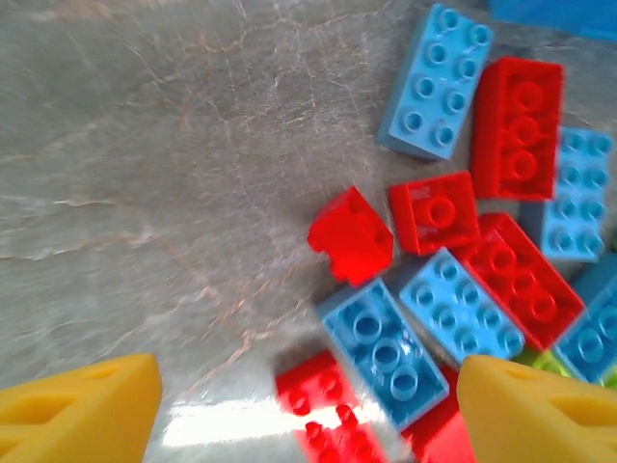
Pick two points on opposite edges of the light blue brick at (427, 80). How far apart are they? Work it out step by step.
True size ≈ 3.5 cm
Edge pixels: (400, 71), (472, 97)
Size in pixels = sqrt((472 - 400)^2 + (97 - 71)^2) = 77 px
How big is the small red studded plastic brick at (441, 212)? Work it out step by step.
True size ≈ 3.7 cm
Edge pixels: (395, 222), (476, 206)
Size in pixels = sqrt((476 - 395)^2 + (222 - 206)^2) = 83 px
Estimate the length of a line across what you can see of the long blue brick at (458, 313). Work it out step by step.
True size ≈ 3.1 cm
Edge pixels: (434, 336), (483, 290)
Size in pixels = sqrt((483 - 434)^2 + (336 - 290)^2) = 67 px
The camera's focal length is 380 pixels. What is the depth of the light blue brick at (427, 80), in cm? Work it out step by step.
Distance = focal length * true size / size in pixels = 380 * 3.5 / 77 = 17.3 cm
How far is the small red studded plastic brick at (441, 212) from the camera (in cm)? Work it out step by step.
Distance = focal length * true size / size in pixels = 380 * 3.7 / 83 = 16.9 cm
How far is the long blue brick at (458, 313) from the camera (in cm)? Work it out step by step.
Distance = focal length * true size / size in pixels = 380 * 3.1 / 67 = 17.6 cm
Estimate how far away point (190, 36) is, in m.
0.170
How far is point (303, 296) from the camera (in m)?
0.184
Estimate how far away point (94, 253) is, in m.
0.168
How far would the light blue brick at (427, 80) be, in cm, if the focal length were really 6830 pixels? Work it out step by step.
Distance = focal length * true size / size in pixels = 6830 * 3.5 / 77 = 310.5 cm
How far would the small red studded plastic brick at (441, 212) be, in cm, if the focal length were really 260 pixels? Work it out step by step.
Distance = focal length * true size / size in pixels = 260 * 3.7 / 83 = 11.6 cm
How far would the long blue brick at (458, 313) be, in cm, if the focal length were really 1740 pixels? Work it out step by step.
Distance = focal length * true size / size in pixels = 1740 * 3.1 / 67 = 80.5 cm
